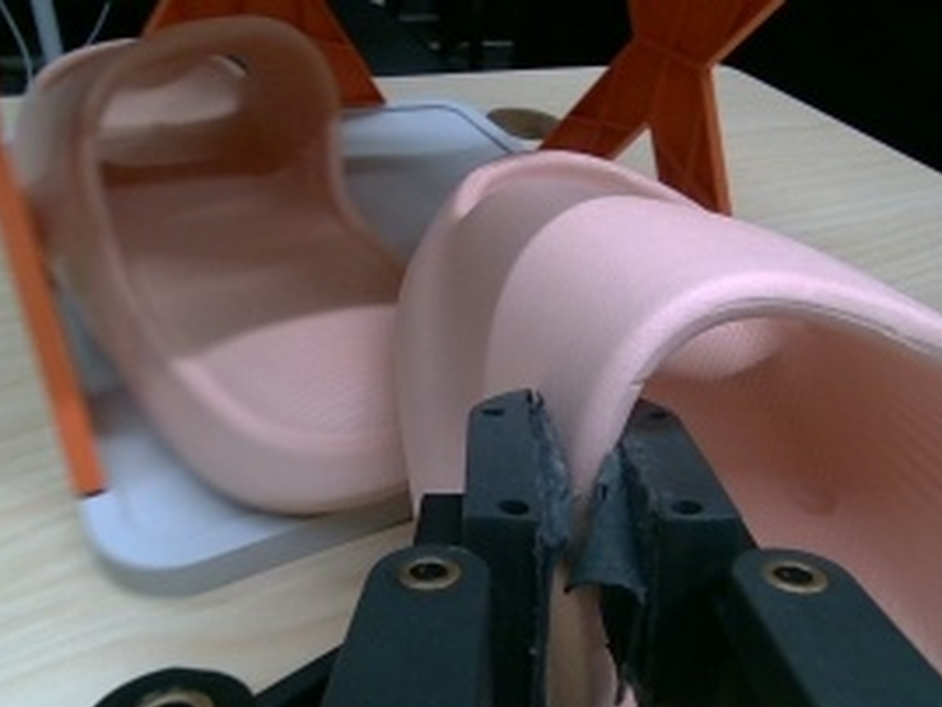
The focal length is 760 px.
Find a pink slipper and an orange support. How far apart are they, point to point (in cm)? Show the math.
Pink slipper: at (229, 271), depth ~ 22.5 cm
Orange support: at (649, 96), depth ~ 30.6 cm
Offset in the image plane ~ 16.5 cm
Depth offset = 30.6 - 22.5 = 8.1 cm
Straight-line distance = sqrt(offset in the image plane**2 + depth offset**2) = sqrt(16.5**2 + 8.1**2) = 18.4 cm
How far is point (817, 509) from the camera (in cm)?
17.6
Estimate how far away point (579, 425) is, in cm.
10.2
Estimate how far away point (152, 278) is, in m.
0.217
